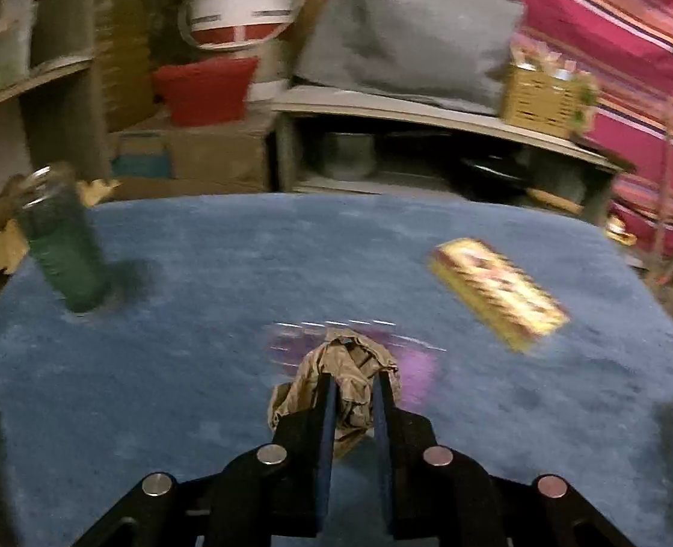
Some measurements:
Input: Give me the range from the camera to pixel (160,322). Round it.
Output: approximately 27 centimeters
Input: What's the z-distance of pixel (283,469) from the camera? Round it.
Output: approximately 7 centimeters
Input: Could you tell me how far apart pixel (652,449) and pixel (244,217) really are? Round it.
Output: approximately 42 centimeters
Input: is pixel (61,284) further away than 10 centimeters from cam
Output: yes
